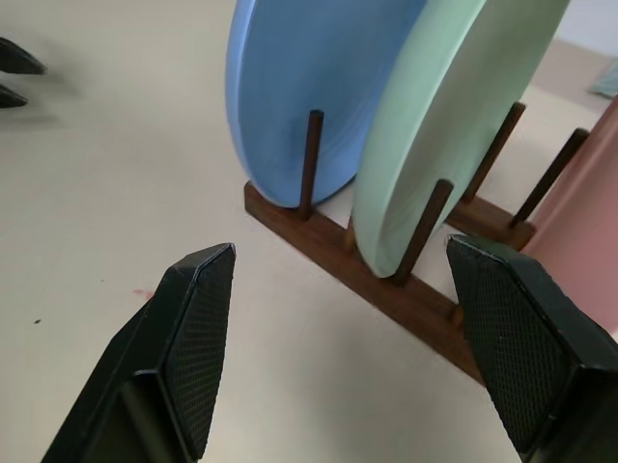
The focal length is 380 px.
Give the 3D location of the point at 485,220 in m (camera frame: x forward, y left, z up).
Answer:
(0.268, -0.129, 0.007)

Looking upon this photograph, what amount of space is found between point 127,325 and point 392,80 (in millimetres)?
102

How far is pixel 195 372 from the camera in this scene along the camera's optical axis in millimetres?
69

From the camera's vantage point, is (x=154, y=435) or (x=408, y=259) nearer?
(x=154, y=435)

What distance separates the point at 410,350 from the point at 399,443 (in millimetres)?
51

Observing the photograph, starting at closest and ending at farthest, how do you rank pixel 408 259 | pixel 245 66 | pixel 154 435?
pixel 154 435
pixel 245 66
pixel 408 259

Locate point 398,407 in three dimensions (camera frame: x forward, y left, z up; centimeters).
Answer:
(19.1, -4.8, -8.9)

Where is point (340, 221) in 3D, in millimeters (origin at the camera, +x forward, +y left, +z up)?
(275, -27, 7)

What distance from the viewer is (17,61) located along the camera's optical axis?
0.305 m

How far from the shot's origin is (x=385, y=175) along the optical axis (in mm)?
126

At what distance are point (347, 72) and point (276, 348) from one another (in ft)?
0.533

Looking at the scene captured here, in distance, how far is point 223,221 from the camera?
0.266 meters

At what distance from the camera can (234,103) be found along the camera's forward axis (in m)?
0.156

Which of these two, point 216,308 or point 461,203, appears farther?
point 461,203

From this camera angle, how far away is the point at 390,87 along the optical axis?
0.121 meters

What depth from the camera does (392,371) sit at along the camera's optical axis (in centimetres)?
20.4

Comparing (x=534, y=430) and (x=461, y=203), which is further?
(x=461, y=203)

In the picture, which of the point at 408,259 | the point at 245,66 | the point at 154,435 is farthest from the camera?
the point at 408,259

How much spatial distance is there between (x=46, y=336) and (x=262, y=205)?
0.142 m

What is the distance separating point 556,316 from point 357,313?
0.167m

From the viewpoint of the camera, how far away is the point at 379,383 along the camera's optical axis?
19.9 centimetres

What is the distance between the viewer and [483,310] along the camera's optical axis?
82mm

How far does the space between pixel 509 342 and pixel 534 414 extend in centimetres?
1.3
